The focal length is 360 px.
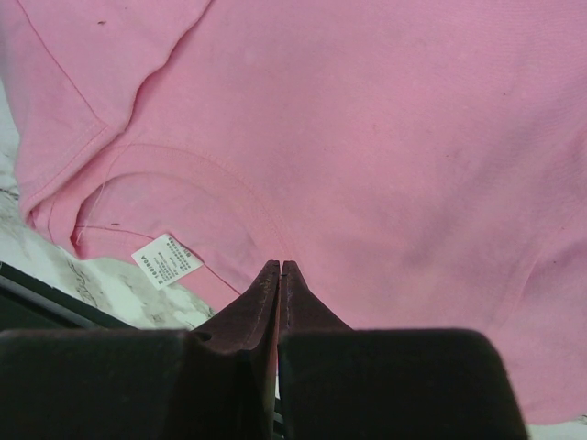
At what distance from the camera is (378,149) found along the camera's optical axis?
0.611ft

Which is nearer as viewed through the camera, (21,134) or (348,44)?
(348,44)

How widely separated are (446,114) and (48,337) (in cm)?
18.0

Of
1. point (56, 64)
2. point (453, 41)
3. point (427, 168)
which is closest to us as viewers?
point (453, 41)

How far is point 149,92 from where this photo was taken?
0.678 feet

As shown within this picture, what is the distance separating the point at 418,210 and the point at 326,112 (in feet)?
0.234

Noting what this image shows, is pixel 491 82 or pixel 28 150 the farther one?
pixel 28 150

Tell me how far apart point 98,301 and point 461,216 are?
26.7cm

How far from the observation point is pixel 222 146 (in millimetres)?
207

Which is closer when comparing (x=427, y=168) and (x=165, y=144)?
(x=427, y=168)

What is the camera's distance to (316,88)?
184 millimetres

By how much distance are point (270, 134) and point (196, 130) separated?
0.044 meters

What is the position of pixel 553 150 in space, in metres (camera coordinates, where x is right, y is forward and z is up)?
(0.120, 0.166, 0.033)

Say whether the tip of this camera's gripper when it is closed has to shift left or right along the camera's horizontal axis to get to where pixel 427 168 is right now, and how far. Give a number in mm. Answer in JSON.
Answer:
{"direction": "right", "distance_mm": 73}

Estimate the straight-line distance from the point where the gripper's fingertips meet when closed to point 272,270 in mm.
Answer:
20

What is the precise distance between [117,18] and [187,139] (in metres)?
0.074

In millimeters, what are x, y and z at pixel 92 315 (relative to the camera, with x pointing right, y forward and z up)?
(-167, 292, -77)

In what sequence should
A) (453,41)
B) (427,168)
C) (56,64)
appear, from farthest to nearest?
(56,64) > (427,168) > (453,41)

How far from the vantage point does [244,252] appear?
0.227m

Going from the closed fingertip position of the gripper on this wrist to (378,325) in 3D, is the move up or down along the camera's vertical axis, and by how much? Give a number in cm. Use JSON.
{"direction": "down", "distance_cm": 4.5}

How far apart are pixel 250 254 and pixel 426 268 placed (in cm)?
10.5

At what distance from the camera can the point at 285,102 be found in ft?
0.622

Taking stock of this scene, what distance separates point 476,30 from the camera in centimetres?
15.8

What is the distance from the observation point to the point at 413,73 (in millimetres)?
170

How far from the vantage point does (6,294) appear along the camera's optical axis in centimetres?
31.1

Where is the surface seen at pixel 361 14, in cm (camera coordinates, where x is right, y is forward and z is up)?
(3.1, 16.7, 9.7)

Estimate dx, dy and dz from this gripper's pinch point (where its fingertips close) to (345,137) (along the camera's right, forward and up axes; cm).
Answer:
(3.2, 3.9, 6.4)
